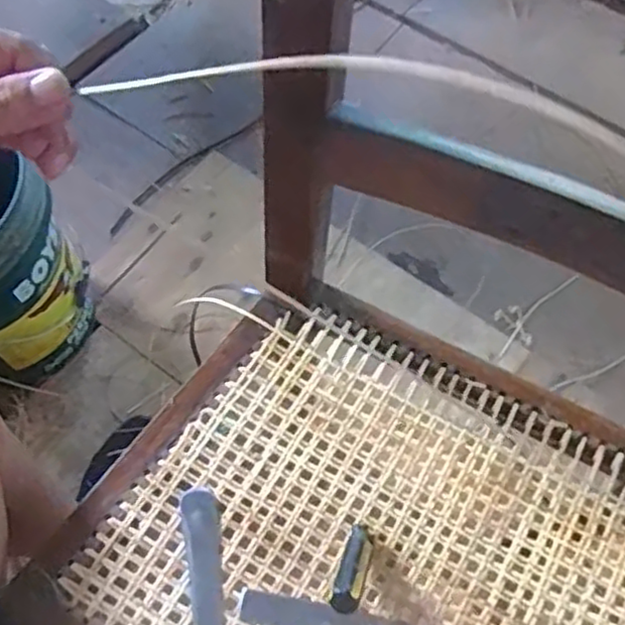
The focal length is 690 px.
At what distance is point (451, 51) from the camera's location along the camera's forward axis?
1413 millimetres

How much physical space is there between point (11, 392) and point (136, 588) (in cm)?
59.3

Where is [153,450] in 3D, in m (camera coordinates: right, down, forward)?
(-0.133, 0.115, 0.570)

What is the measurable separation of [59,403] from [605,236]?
842 millimetres

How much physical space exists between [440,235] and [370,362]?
0.620 metres

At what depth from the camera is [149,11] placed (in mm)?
1450

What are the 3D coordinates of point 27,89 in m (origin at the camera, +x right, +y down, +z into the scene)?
(-0.127, -0.099, 0.314)

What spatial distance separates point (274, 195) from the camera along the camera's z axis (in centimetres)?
54.8

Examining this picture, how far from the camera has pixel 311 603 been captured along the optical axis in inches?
20.57

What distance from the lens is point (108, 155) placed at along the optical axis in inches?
50.75

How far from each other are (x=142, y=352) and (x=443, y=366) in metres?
0.602

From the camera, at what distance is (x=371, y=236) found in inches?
47.18

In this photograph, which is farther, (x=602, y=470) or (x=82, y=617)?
(x=602, y=470)

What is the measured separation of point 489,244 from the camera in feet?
3.887

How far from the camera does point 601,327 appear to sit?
1.153 meters

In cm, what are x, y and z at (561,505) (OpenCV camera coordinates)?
(20.8, 16.1, 57.3)

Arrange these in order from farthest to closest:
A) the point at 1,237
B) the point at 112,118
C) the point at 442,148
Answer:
the point at 112,118
the point at 1,237
the point at 442,148

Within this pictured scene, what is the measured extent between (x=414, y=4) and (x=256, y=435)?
1.184 meters

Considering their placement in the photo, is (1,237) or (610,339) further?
(610,339)

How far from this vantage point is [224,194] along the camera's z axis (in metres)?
1.233

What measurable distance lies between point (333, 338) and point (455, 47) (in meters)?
0.993

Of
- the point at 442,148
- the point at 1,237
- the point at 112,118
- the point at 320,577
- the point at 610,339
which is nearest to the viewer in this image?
the point at 442,148
